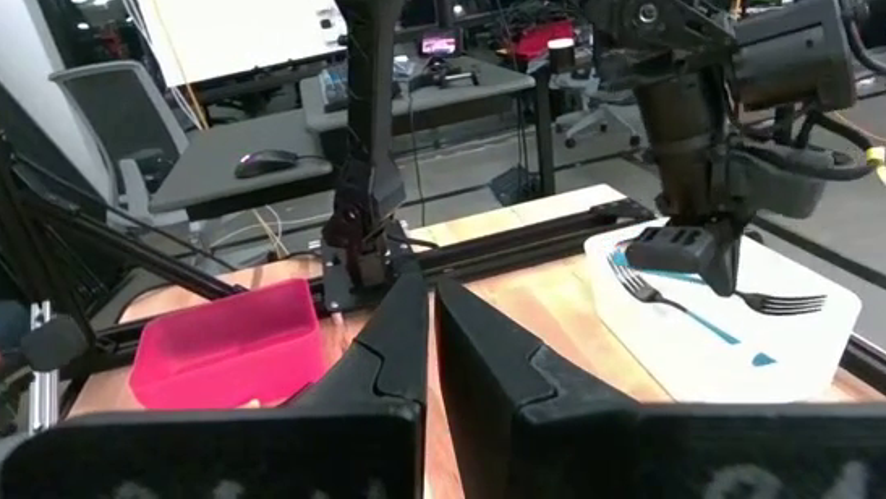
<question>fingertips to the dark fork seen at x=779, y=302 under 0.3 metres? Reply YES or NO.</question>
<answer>NO</answer>
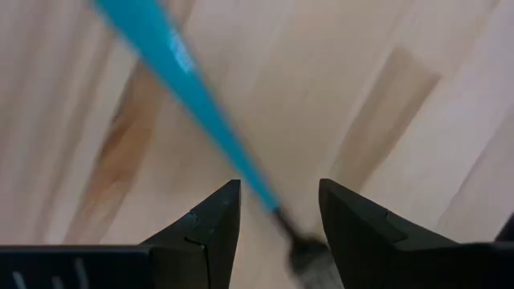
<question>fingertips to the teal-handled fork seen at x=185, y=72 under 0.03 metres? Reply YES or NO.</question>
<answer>NO</answer>
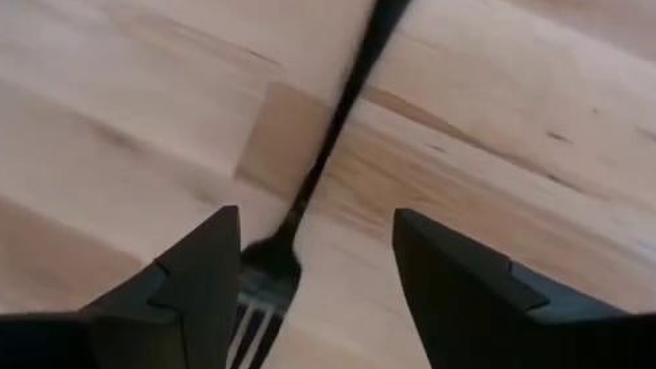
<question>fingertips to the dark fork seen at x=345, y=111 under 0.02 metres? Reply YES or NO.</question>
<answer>NO</answer>
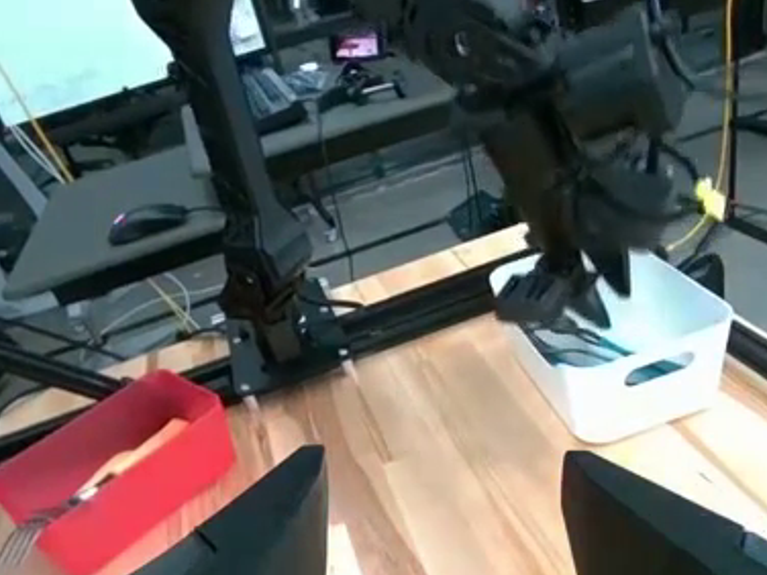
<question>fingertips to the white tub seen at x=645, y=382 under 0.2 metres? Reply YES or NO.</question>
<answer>NO</answer>
